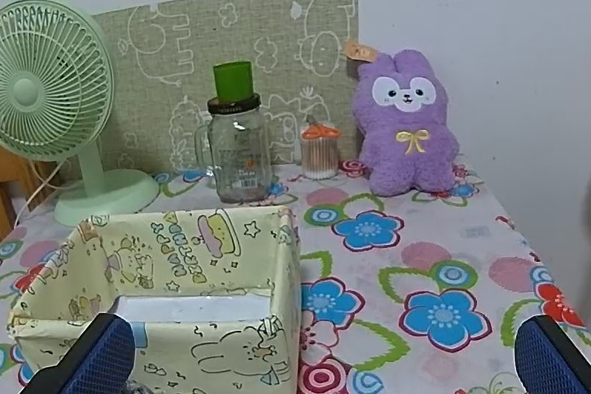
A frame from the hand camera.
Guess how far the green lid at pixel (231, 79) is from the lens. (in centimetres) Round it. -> I'd say 57 cm.
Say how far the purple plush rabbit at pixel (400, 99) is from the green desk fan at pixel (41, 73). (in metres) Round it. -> The distance is about 0.47 m.
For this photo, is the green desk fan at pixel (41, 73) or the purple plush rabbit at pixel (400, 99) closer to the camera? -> The green desk fan, it seems.
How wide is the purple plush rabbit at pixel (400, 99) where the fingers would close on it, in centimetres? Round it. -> Maybe 12 cm.
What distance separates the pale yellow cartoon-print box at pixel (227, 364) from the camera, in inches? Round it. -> Maybe 10 in.
